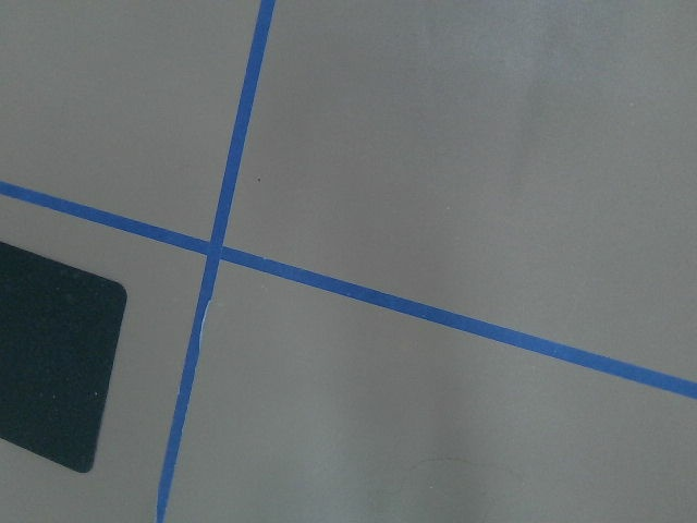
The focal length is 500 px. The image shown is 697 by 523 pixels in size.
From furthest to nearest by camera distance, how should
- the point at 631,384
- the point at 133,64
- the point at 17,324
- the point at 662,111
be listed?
1. the point at 17,324
2. the point at 133,64
3. the point at 631,384
4. the point at 662,111

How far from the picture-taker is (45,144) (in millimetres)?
376

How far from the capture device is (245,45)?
338mm

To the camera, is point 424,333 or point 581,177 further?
point 424,333

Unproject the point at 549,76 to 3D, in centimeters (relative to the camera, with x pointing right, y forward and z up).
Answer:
(12.2, 30.6, 11.1)

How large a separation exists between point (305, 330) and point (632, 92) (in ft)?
0.841

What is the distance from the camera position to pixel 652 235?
30.6 cm

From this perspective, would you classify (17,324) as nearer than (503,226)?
No

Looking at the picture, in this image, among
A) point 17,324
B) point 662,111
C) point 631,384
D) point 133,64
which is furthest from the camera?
point 17,324

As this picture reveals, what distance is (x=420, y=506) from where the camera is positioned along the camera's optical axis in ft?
1.176

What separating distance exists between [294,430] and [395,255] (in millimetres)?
150

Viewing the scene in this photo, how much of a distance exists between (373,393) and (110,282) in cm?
21.3

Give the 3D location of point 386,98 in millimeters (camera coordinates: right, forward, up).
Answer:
(24, 325, 104)

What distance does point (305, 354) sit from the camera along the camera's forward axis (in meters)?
0.359

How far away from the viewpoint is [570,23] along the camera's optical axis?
0.300m

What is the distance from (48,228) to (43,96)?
0.322 ft

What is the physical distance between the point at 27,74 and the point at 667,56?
0.432 metres

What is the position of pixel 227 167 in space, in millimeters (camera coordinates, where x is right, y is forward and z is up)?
(-85, 352, 65)

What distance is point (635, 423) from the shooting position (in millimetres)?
323

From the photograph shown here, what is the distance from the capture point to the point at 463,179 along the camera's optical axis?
1.059ft

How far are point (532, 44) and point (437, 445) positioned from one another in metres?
0.269

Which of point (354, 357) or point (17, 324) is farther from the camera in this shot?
point (17, 324)

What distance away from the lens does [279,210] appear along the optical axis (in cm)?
34.8
